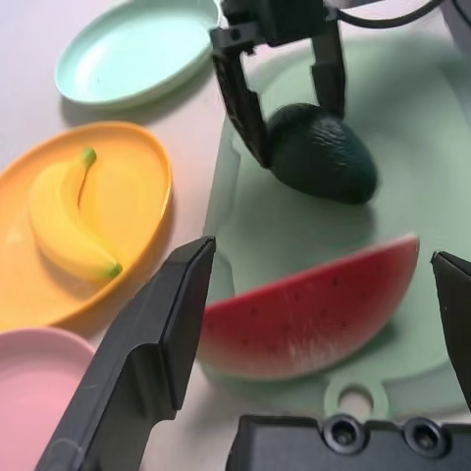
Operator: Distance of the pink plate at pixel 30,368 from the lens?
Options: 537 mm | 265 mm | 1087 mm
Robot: 265 mm
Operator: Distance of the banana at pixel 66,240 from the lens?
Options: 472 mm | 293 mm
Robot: 293 mm
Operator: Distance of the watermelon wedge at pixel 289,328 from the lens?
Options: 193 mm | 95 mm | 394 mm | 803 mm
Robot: 193 mm
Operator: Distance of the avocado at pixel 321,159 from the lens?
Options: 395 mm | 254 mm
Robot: 254 mm
